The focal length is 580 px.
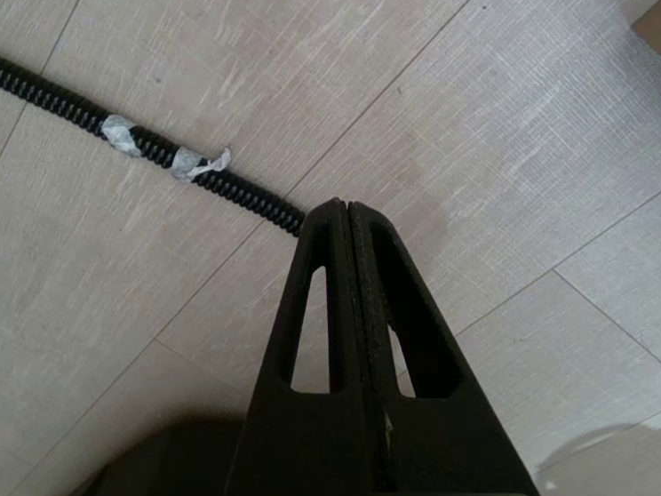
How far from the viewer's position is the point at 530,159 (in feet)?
1.403

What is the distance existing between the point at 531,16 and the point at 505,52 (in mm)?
26

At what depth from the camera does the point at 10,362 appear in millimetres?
612

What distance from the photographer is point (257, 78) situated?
0.413 metres

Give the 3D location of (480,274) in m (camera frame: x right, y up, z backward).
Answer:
(0.122, -0.021, -0.484)

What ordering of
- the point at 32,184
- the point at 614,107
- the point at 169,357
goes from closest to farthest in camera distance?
the point at 614,107, the point at 32,184, the point at 169,357

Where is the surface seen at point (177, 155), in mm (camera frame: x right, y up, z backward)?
(-119, 72, -432)

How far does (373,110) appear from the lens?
0.419 metres

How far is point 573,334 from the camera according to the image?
0.506 m

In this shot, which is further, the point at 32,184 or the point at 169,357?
the point at 169,357

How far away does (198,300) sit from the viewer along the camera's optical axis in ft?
1.748

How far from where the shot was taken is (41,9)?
400 mm

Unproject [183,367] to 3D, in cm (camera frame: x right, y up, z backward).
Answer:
(-15.4, -12.3, -58.4)

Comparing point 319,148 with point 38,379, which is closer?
point 319,148

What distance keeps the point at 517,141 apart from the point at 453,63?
0.246ft

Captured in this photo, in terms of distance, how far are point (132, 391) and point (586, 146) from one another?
1.639 feet

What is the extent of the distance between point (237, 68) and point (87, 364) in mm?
371

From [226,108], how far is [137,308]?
0.753 feet

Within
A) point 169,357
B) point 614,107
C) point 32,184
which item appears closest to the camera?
point 614,107

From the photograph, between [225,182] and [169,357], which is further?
[169,357]

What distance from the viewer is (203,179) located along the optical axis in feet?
1.453

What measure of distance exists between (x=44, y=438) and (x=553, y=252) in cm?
61.6

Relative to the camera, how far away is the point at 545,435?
0.574 meters
